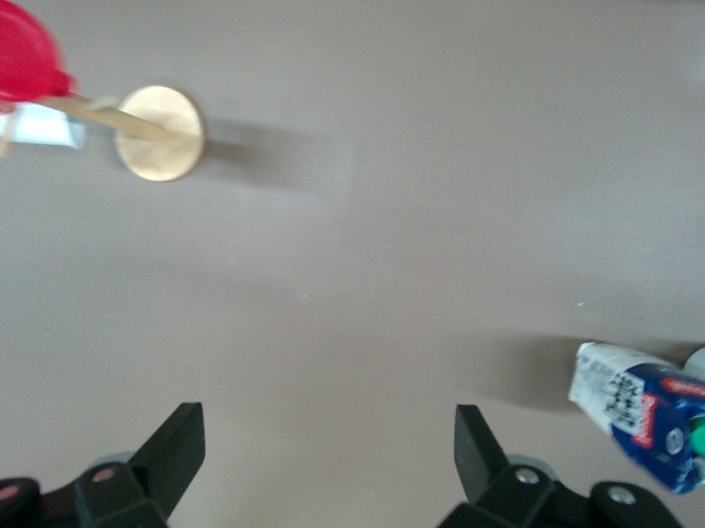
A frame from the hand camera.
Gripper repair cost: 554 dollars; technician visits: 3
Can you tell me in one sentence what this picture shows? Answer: A robot gripper's two black fingers reach over a plain grey surface, with a wooden stand and a red item at the upper left and a printed package at the right.
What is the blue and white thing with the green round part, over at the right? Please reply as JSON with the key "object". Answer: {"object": "carton"}
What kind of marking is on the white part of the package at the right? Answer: It has a dark, blocky square printed on it that looks like a QR code.
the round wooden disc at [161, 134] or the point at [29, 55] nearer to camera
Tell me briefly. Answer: The point at [29, 55], by the look of it.
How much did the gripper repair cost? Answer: The gripper repair cost 554 dollars.
